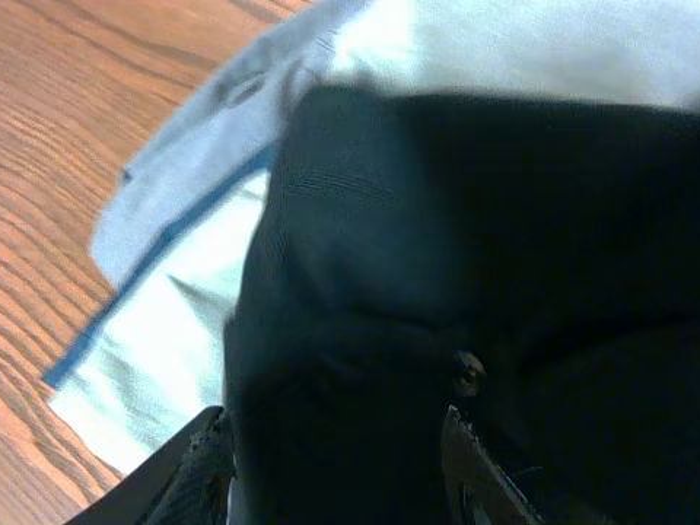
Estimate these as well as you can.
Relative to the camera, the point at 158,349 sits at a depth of 15.9 cm.
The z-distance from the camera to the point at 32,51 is 30.5 cm.
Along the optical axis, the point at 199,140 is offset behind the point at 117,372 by 7.4 cm.
